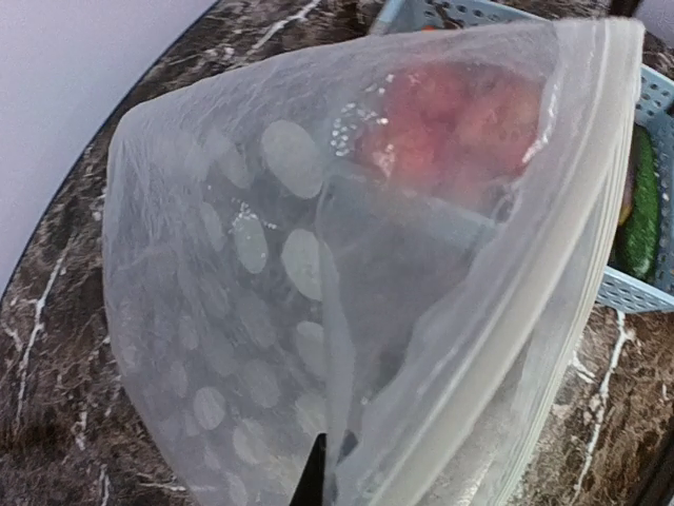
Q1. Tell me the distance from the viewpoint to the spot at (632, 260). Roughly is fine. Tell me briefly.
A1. 210 mm or so.

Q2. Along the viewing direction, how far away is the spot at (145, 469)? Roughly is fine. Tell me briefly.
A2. Maybe 267 mm.

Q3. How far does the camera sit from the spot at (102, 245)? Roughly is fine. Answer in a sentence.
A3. The depth is 331 mm.

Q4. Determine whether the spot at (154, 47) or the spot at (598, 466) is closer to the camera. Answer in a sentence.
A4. The spot at (598, 466) is closer to the camera.

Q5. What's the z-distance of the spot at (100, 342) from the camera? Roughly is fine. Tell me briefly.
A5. Roughly 307 mm from the viewpoint.

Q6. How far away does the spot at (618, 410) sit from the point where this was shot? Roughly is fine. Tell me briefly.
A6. Roughly 214 mm from the viewpoint.

